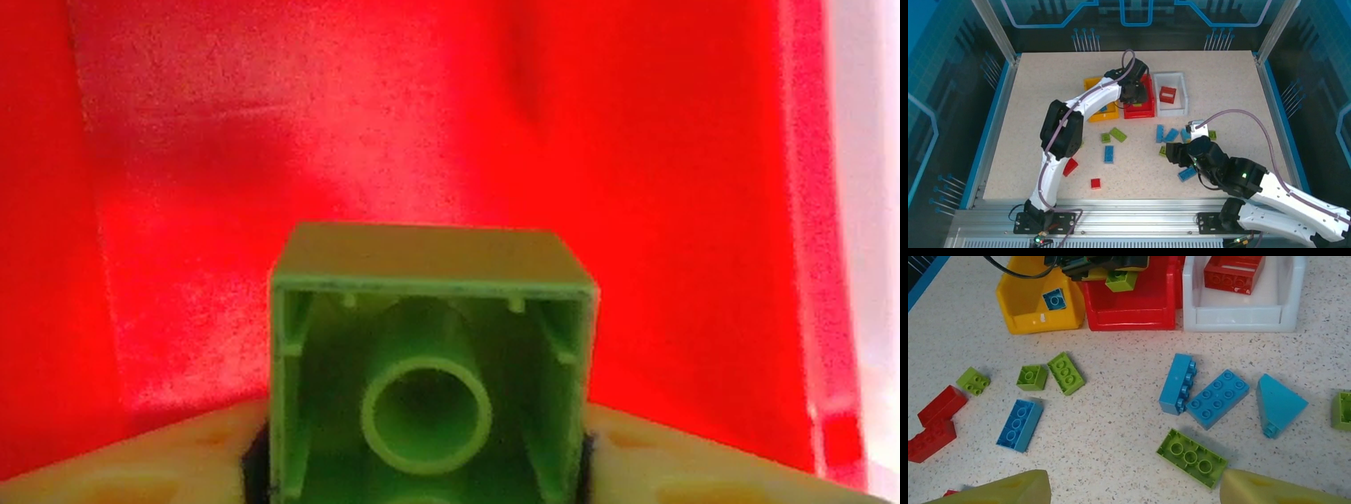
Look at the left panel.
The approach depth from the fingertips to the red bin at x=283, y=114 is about 7.1cm.
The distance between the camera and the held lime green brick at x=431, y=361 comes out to 7.0cm.
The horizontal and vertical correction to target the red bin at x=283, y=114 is 2.9cm left and 1.8cm up.
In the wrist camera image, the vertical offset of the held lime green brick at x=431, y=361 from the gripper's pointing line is 2.5cm up.
